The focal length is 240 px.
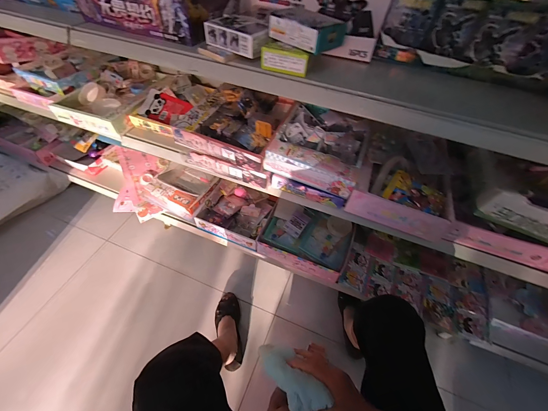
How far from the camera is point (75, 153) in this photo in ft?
3.536

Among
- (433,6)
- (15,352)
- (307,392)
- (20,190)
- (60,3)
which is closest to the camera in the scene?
(307,392)

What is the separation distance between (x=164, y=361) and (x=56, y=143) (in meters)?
1.119

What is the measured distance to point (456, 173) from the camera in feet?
1.951

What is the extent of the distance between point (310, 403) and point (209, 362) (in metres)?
0.219

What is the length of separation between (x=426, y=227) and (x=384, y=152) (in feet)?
0.686

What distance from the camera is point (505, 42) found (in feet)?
1.357

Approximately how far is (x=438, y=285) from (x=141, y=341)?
1002 mm

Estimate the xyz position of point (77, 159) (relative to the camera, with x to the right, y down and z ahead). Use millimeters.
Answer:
(-868, -203, 1075)

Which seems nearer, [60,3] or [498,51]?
[498,51]

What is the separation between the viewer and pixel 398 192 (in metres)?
0.545

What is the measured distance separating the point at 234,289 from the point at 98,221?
0.663 m

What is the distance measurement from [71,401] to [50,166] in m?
0.906

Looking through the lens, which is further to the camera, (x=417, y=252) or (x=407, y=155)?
(x=417, y=252)

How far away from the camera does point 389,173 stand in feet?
1.988

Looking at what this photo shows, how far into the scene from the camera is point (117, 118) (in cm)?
71.2

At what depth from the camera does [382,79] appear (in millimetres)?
513

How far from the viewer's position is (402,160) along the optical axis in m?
0.608

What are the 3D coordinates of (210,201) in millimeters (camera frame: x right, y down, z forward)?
(-245, -17, 932)

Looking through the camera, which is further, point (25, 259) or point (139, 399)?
point (25, 259)

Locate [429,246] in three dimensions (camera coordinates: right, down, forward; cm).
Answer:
(36.0, 9.4, 56.1)

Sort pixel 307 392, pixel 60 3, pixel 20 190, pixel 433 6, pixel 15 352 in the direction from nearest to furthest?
pixel 307 392, pixel 433 6, pixel 60 3, pixel 15 352, pixel 20 190

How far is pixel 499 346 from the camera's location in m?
0.703
